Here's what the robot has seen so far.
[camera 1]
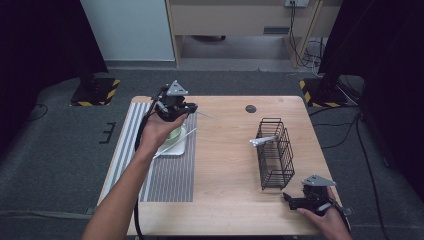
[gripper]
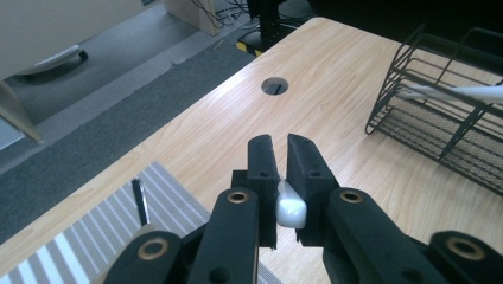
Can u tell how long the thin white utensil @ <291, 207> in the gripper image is Maybe 1.3 centimetres.
